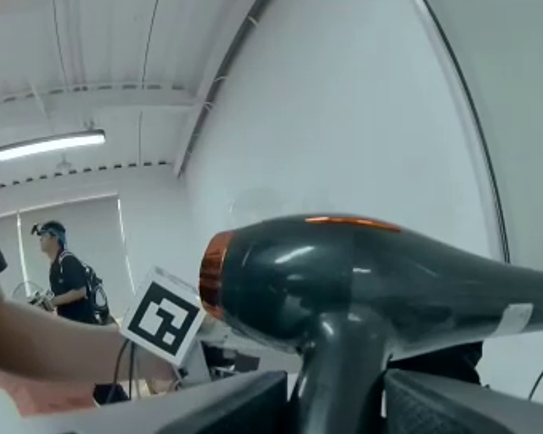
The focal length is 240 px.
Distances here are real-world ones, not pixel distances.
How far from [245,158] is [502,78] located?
1662 millimetres

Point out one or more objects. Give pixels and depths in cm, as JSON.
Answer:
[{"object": "hair dryer", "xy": [388, 288], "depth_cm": 9.0}]

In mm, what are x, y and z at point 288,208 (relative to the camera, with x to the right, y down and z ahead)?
(96, -52, 1416)

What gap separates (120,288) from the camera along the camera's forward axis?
136.85 inches

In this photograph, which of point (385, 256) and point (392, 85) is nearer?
point (385, 256)

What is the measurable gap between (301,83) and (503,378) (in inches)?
58.04

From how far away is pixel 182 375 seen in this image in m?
0.20

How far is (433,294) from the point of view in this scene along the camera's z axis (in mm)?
87

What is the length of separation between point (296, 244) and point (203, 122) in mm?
3140

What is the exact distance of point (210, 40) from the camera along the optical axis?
1948mm

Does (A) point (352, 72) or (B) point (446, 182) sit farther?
(A) point (352, 72)

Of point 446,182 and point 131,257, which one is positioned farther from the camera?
point 131,257

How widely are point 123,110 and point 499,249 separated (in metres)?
3.11

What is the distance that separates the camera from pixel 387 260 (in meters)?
0.09

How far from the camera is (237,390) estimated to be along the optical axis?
7.7cm

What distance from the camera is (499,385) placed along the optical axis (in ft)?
0.98

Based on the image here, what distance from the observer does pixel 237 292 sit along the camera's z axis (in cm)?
10.6

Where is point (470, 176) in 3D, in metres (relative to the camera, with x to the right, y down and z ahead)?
(0.558, -0.138, 0.546)
